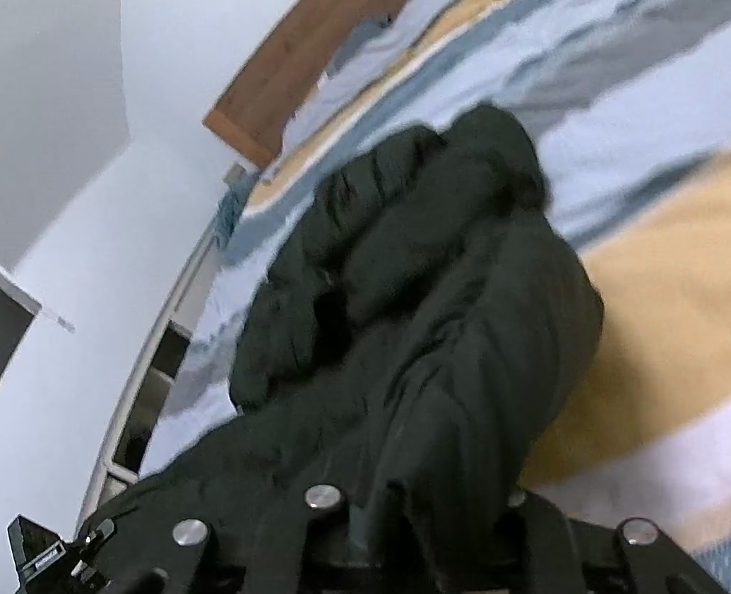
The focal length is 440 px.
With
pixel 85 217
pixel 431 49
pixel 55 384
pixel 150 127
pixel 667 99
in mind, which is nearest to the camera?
pixel 667 99

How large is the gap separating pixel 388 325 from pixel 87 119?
2.296m

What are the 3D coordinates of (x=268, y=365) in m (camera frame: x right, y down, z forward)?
(-0.110, 0.077, 0.484)

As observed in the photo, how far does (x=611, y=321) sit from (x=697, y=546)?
172 mm

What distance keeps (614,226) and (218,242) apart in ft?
7.520

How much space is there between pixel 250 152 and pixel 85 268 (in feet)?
3.560

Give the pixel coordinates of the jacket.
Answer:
(421, 318)

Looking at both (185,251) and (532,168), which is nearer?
(532,168)

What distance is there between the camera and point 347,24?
5.540 ft

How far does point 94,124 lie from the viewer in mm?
1915

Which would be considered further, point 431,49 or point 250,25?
point 250,25

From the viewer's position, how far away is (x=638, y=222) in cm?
30.1

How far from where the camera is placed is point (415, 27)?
138.5 centimetres

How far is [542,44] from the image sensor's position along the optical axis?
0.648 meters

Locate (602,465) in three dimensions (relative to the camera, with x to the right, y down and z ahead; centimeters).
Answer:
(14.4, 10.5, 22.6)

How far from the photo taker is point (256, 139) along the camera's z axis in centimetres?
221.2

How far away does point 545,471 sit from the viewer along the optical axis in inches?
10.10

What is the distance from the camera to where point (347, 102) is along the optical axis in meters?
1.622
